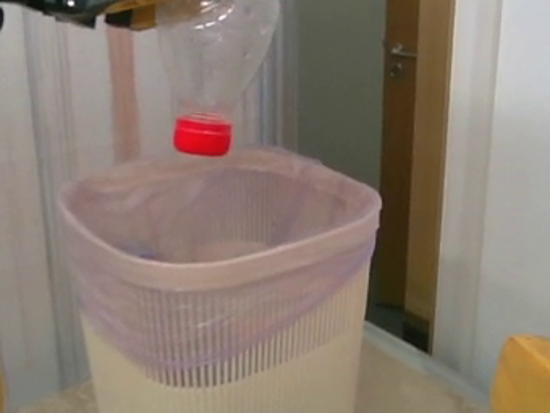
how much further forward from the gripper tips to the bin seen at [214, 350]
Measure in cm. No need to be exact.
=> That'd be 27 cm.
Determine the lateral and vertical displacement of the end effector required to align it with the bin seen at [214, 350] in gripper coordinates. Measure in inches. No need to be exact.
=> It's 1 in left and 11 in down in the gripper's frame.
